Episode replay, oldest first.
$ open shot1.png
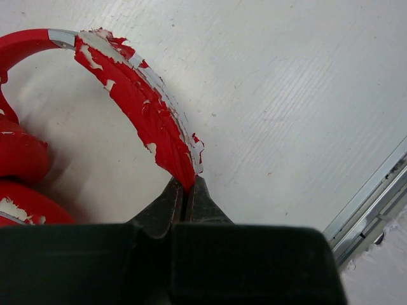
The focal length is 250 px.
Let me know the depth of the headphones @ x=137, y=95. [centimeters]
It's about 10.9 cm away.
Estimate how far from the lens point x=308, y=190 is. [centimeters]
The camera is 20.5 cm from point x=308, y=190.
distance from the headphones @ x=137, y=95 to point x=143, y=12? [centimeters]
Close to 10.8 cm.
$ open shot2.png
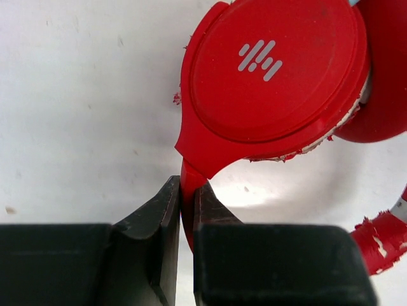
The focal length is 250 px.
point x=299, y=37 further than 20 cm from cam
No.
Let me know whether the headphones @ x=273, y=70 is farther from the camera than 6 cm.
Yes.
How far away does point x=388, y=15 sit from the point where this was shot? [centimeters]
Point x=388, y=15 sits about 8.8 cm away.
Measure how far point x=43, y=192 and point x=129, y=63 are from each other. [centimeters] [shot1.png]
It comes to 15.8 cm.
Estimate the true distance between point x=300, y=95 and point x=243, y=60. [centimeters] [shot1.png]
approx 5.2 cm
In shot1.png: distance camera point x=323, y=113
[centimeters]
Somewhere near 19.3 cm.
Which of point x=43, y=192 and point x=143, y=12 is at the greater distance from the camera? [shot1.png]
The more distant is point x=43, y=192.
